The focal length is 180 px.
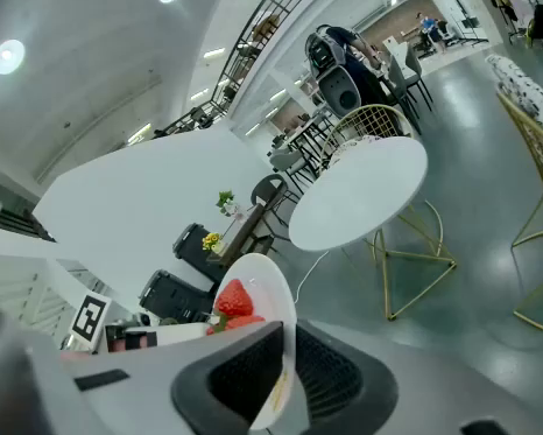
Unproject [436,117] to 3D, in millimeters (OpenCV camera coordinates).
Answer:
(1990, -1345, 1522)

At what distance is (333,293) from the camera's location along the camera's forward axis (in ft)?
3.473

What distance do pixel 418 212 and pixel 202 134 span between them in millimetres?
4394

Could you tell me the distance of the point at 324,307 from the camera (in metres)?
1.027

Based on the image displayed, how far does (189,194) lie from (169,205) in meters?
0.423

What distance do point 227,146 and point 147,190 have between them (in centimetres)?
203.9

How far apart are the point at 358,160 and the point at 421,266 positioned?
0.686 meters

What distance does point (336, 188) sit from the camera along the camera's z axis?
0.625 m

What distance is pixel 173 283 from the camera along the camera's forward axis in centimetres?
223.3

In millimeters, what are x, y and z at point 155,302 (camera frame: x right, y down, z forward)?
(-1588, 1085, 2015)

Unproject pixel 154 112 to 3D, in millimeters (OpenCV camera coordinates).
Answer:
(-3803, -3417, 4898)

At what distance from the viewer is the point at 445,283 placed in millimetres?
573

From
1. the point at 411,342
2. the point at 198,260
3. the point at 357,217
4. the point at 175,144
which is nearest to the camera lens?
the point at 357,217

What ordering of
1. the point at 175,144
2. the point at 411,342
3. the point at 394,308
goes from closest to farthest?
the point at 411,342 < the point at 394,308 < the point at 175,144

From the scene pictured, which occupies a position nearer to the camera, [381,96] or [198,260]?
[381,96]

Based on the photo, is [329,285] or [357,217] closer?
[357,217]

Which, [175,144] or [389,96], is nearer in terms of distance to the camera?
[389,96]

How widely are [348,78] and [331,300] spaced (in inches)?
68.74

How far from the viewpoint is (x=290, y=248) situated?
1.863 metres

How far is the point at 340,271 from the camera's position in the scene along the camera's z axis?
1156mm

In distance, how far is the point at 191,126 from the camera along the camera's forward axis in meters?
5.062

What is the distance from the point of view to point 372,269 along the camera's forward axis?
0.969 m

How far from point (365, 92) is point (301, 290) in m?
1.833
